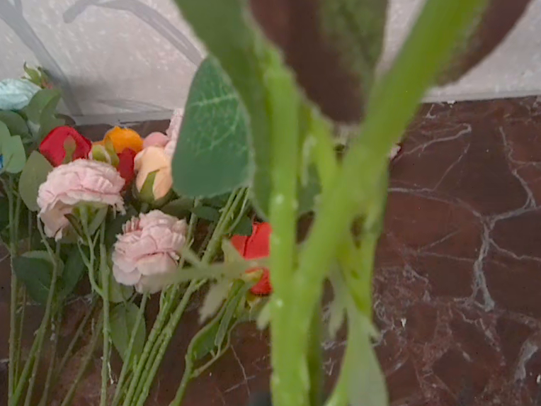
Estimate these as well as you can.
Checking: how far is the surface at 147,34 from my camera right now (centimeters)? 55.3 centimeters.
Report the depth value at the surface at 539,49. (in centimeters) 49.4 centimeters.
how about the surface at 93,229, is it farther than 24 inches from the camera No.
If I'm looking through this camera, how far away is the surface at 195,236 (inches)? 18.0 inches.
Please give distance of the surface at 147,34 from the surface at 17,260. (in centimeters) 26.7 centimeters.
